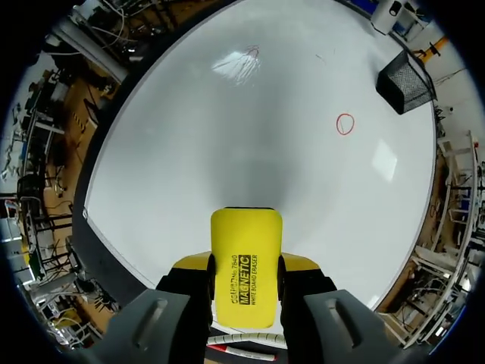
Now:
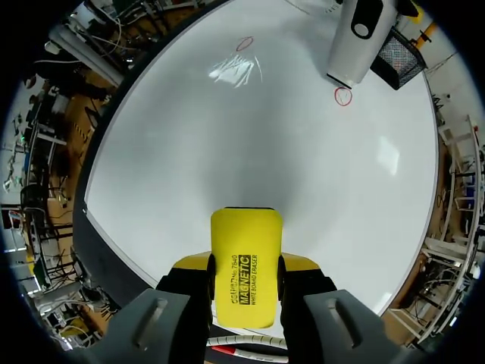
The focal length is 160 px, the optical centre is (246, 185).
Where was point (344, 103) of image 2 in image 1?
[346, 131]
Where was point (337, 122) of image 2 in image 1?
[335, 152]
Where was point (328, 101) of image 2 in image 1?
[329, 130]
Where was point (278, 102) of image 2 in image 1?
[278, 129]
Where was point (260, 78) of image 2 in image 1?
[262, 100]
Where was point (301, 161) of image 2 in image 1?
[295, 192]
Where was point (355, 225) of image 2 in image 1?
[339, 250]
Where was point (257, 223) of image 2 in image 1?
moved
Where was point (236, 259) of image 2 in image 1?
moved
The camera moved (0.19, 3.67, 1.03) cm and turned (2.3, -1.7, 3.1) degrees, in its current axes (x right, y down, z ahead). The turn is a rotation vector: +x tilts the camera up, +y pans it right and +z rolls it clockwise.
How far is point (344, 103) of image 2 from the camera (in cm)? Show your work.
Match in image 1: (346, 131)
Lens distortion: too large to triangulate
Depth: about 15.9 cm
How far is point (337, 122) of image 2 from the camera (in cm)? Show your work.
Match in image 1: (335, 152)
Lens distortion: too large to triangulate
Depth: about 15.8 cm
